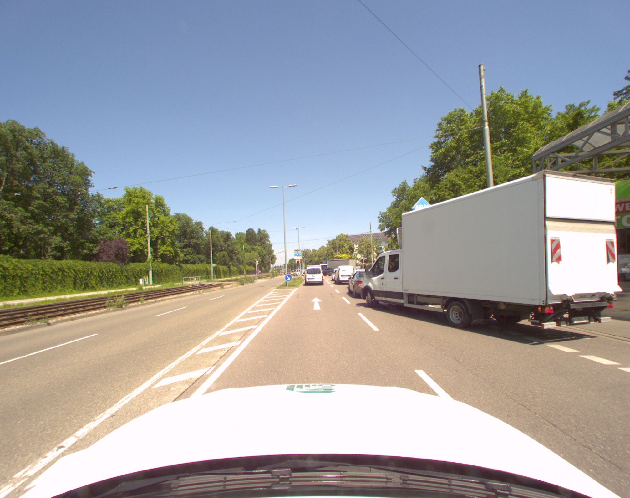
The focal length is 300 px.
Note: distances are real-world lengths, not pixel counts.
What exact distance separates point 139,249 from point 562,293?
162 ft

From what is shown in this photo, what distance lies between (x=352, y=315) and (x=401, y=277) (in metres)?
2.05

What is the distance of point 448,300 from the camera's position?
8272 mm

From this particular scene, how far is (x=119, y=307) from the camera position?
13.7 metres

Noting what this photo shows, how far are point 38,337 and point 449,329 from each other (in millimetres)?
10460

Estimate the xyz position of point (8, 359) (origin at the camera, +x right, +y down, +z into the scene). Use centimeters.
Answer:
(-576, 205, 542)

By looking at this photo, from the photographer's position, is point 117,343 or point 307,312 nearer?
point 117,343

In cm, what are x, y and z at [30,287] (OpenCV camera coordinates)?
(-2132, 284, 2197)

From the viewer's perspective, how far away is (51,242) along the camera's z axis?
94.5ft

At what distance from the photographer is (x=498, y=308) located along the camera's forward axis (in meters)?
7.48

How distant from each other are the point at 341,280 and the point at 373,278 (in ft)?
55.7

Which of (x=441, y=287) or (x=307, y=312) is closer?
(x=441, y=287)

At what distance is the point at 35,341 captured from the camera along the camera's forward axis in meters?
6.92

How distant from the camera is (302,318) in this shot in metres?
9.27

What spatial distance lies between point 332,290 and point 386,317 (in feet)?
38.3

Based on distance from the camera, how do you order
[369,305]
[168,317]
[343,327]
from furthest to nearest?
1. [369,305]
2. [168,317]
3. [343,327]

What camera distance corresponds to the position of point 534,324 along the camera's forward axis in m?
6.34

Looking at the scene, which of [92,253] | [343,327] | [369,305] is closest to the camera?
[343,327]

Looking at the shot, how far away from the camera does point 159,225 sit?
4586cm

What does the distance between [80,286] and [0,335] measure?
75.5 feet

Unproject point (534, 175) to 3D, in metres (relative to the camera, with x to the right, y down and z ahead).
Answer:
(4.29, -1.40, 6.17)

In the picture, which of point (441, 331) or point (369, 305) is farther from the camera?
point (369, 305)

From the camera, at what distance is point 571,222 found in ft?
20.5
